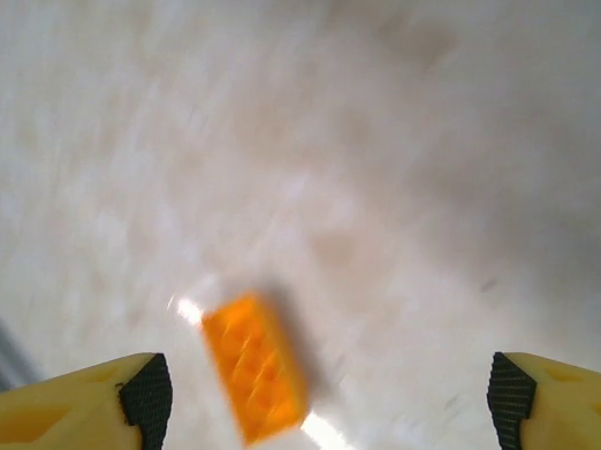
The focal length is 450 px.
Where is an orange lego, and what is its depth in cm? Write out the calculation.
Location: (255, 360)
Edge pixels: (232, 302), (281, 431)
Span in the image = √((281 - 232)² + (431 - 302)²) = 138 px
Actual span ≈ 6.2 cm
Depth = focal length × actual span / span in the image = 450 × 6.2 / 138 = 20.2 cm
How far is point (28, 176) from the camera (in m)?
0.291
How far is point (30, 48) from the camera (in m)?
0.306
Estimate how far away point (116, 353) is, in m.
0.255
